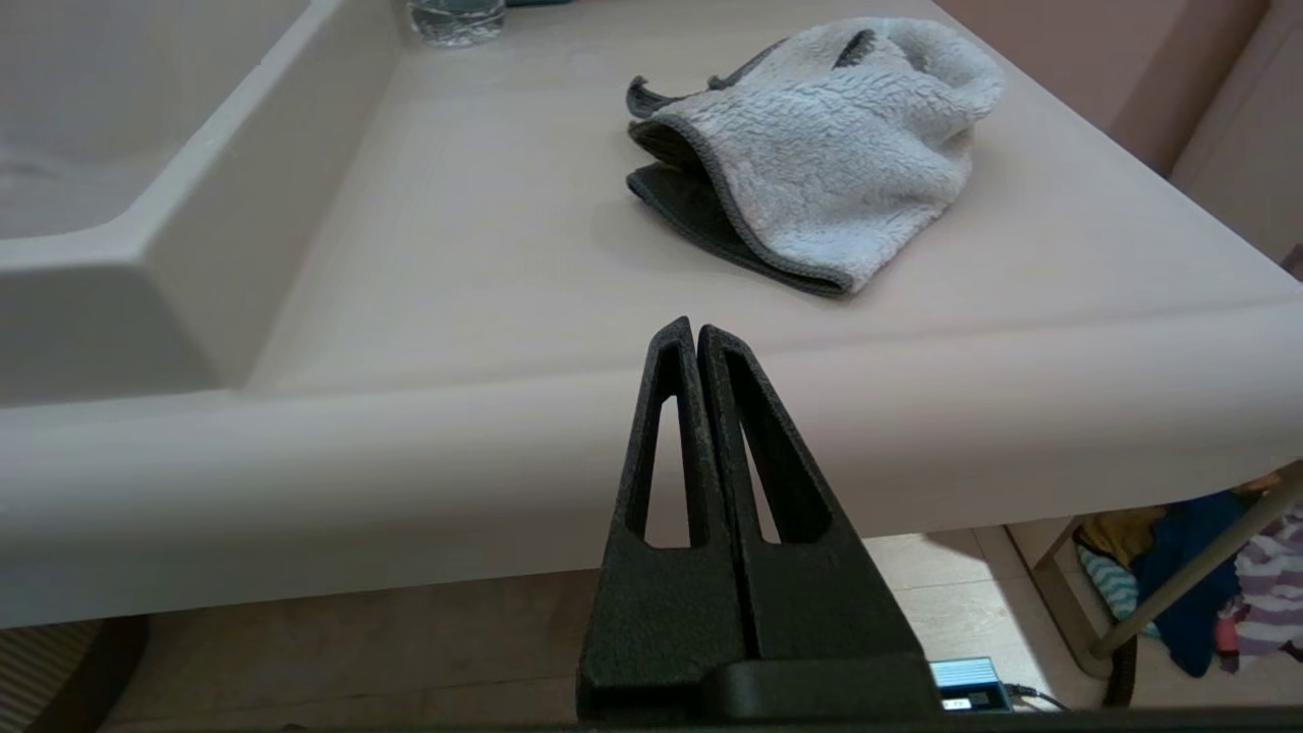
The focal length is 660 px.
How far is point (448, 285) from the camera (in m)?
0.258
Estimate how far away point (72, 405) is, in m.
0.213
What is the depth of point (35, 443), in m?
0.203
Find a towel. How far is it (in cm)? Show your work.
Position in the image: (826, 162)
Endpoints: (655, 211), (984, 117)
Size in the image = √((984 - 655)² + (211 - 117)²) = 342 px
True size ≈ 13.5 cm
Depth = focal length × true size / size in the image = 660 × 13.5 / 342 = 26.1 cm
